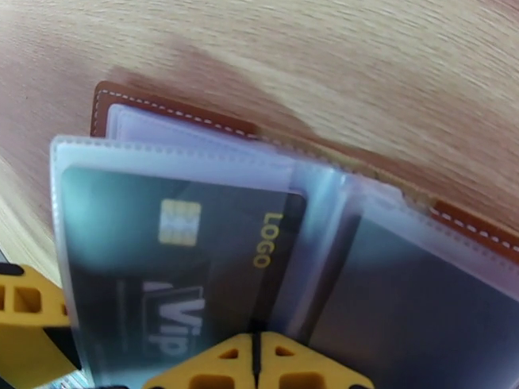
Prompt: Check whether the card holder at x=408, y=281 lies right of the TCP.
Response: Yep.

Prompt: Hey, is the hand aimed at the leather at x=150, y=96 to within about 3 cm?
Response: Nope.

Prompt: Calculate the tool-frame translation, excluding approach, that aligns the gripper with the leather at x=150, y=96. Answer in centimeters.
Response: Left by 3.4 cm, up by 6.4 cm.

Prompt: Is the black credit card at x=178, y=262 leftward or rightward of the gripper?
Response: Left.

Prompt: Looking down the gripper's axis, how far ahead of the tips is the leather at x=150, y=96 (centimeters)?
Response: 3.7 cm.

